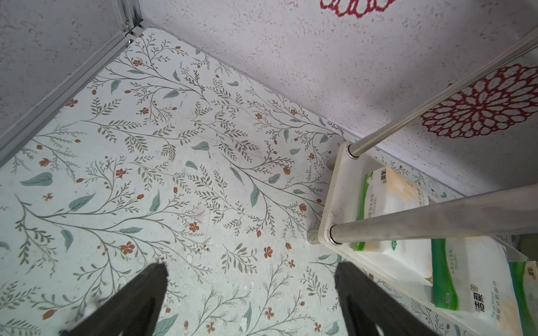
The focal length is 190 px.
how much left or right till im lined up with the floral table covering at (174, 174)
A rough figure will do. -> Left: 0.13 m.
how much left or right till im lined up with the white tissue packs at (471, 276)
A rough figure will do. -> Right: 0.31 m.
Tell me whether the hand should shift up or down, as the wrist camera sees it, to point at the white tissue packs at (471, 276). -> Down.
